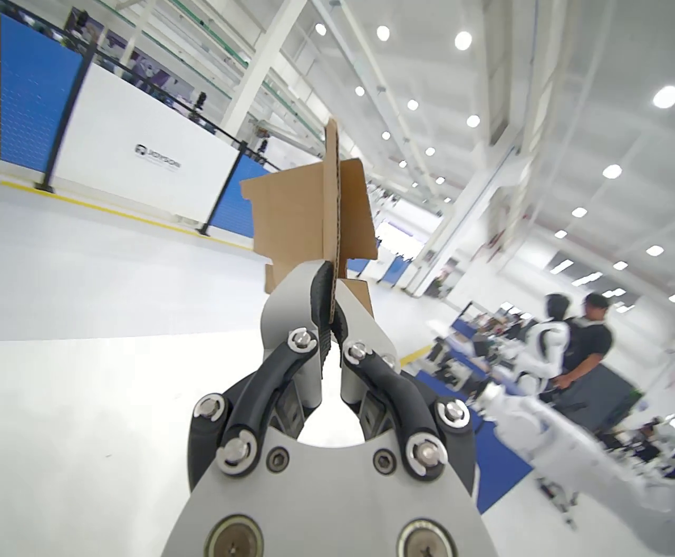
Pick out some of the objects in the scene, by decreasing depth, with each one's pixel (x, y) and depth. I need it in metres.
blue partition panel: [398, 266], 6.447 m
white partition panel: [410, 271], 6.418 m
white partition panel: [375, 269], 6.210 m
blue partition panel: [233, 213], 3.092 m
white partition panel: [119, 140], 1.972 m

